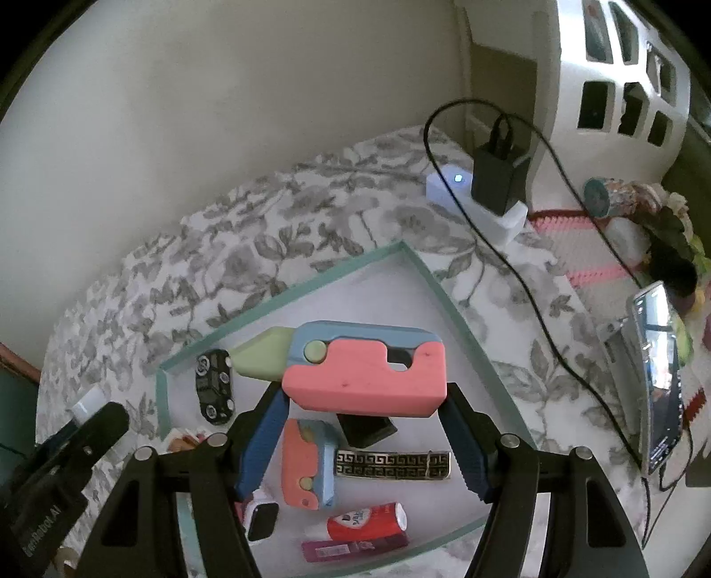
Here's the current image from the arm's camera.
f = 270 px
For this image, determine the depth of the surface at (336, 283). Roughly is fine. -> 250 mm, roughly.
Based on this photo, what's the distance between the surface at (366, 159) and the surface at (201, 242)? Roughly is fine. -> That's roughly 282 mm.
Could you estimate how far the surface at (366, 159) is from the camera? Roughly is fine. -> The surface at (366, 159) sits about 366 mm away.
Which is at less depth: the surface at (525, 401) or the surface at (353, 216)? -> That's the surface at (525, 401).
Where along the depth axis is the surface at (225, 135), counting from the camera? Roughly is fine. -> Maybe 360 mm.
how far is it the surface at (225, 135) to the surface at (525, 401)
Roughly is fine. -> Close to 557 mm.
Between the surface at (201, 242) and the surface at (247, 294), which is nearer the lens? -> Going with the surface at (247, 294).
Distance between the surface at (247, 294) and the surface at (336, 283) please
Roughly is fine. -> About 109 mm.
